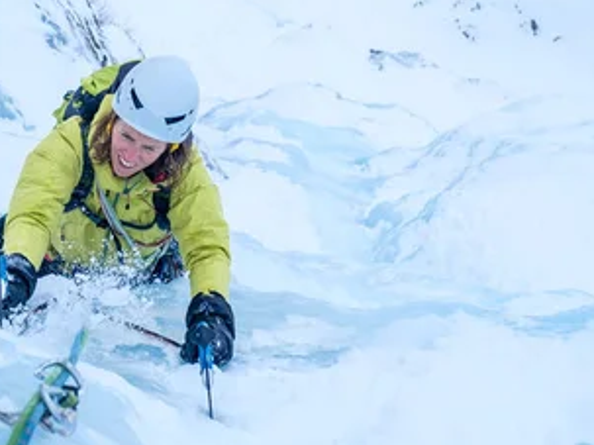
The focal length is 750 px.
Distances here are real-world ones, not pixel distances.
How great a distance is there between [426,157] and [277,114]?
227 centimetres

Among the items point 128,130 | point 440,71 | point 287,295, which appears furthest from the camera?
point 440,71

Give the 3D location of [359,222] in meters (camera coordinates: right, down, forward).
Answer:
(0.59, -0.01, 7.27)

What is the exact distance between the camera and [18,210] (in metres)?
2.52

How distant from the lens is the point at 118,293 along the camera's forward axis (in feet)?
10.0

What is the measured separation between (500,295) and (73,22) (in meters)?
4.76

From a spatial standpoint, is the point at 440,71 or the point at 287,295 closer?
the point at 287,295

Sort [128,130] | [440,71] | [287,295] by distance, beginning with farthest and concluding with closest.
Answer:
[440,71] → [287,295] → [128,130]

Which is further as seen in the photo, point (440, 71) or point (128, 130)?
point (440, 71)

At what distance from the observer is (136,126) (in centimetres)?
240

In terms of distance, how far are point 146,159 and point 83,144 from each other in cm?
30

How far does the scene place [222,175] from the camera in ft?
23.3

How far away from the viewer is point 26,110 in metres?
5.37

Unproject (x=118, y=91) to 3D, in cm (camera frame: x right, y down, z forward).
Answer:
(-60, -44, 246)

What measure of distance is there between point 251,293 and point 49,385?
7.49 feet

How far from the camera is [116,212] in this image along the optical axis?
2.81 meters

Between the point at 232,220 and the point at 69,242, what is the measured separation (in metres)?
3.53

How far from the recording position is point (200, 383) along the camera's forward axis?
242 centimetres

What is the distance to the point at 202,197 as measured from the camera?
280cm

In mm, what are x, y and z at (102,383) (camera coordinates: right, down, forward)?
(-470, 389, 1820)

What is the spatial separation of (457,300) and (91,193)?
6.12ft

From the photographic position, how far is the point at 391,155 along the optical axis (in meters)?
9.01

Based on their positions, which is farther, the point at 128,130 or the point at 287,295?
the point at 287,295
